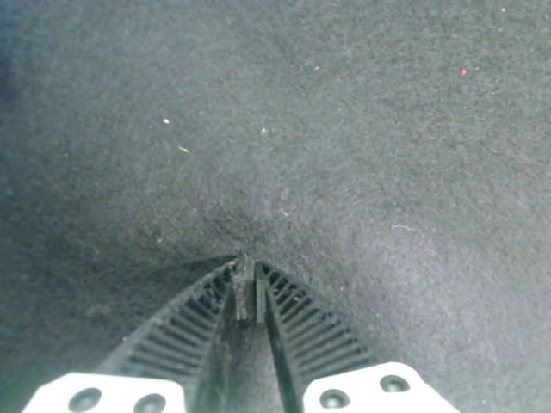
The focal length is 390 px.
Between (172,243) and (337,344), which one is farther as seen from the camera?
(172,243)

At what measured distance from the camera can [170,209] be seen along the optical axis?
0.474 feet

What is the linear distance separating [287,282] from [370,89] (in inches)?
3.63

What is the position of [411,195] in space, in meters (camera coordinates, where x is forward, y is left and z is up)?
(0.160, -0.057, 0.002)

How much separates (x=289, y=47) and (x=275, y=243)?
0.078 m

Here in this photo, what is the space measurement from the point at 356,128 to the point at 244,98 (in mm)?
47

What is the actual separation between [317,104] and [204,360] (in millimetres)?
109

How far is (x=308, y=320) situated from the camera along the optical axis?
93 mm

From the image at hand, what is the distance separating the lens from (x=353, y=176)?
6.26 inches

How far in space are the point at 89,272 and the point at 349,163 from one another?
0.342 feet

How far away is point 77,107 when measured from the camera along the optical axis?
14.6 cm

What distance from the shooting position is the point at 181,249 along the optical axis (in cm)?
13.4

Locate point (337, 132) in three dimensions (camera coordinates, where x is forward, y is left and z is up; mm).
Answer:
(159, -27, 27)

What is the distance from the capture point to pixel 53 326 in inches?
4.97

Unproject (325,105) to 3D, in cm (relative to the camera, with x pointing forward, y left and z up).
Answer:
(15.9, -2.2, 3.9)

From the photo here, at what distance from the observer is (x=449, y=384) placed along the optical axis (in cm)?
15.9

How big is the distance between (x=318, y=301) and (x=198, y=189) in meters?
0.071

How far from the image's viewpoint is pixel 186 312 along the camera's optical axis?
95 mm

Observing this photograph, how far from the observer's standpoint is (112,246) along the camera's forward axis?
0.131 metres

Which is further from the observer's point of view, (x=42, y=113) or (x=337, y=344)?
(x=42, y=113)
